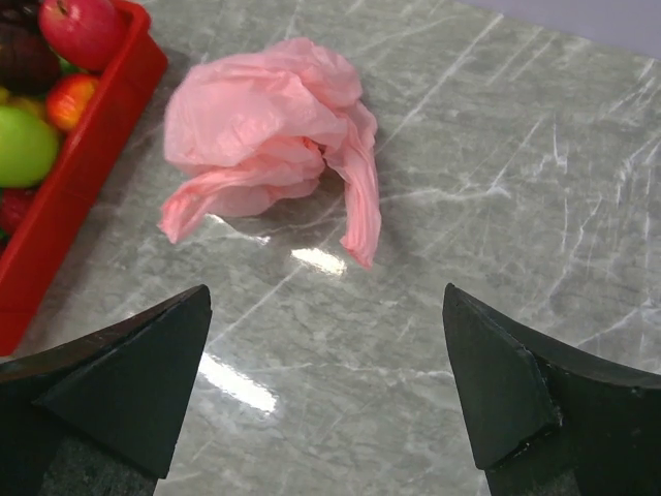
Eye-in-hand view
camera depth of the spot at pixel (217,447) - 407 mm
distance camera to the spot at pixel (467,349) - 122 mm
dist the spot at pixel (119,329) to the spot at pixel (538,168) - 417 mm
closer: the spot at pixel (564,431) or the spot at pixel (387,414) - the spot at pixel (564,431)
